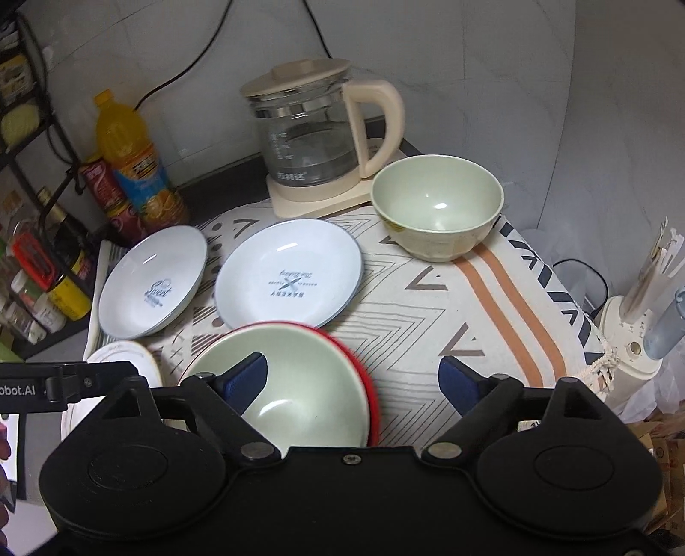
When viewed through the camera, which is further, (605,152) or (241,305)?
(605,152)

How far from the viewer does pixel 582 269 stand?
0.82 m

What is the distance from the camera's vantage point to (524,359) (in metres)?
0.27

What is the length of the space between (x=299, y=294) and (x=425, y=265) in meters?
0.15

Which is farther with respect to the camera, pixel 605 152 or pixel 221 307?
pixel 605 152

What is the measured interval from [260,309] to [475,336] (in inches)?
9.25

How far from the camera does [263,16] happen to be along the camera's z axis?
348 mm

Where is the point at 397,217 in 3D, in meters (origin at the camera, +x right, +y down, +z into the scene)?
(0.055, -0.082, 0.387)

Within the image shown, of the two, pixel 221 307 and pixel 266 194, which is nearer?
pixel 221 307

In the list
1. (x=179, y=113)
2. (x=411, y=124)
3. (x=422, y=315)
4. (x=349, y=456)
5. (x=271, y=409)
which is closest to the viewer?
(x=349, y=456)

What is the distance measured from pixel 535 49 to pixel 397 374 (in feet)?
2.50

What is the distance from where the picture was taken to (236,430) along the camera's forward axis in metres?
0.06

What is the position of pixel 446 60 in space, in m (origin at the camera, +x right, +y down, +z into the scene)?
(0.181, -0.435, 0.490)

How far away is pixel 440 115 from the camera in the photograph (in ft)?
1.91

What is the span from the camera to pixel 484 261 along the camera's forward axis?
344 mm

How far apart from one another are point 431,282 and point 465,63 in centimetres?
49.5

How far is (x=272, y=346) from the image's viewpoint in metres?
0.21

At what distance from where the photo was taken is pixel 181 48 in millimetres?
338

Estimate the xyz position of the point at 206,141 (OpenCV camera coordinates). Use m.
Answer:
(-0.256, -0.248, 0.472)

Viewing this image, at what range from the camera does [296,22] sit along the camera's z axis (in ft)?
1.22

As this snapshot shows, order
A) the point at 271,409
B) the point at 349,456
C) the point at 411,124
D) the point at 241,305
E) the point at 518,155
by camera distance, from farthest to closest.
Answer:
the point at 518,155
the point at 411,124
the point at 241,305
the point at 271,409
the point at 349,456

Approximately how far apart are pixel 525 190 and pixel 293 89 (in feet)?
2.59

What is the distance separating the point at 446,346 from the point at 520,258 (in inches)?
5.76
